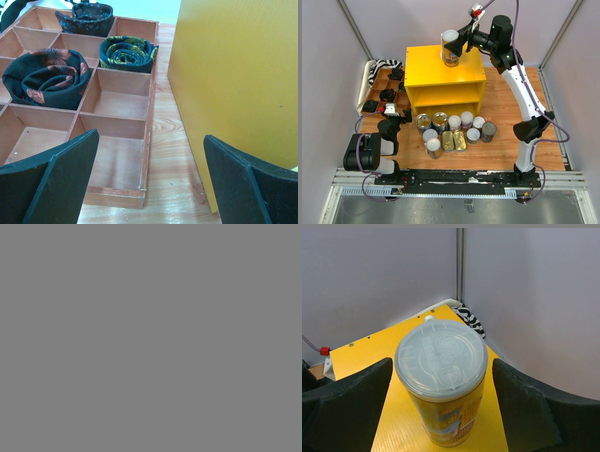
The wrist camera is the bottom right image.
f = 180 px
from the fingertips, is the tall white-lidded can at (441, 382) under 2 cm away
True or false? False
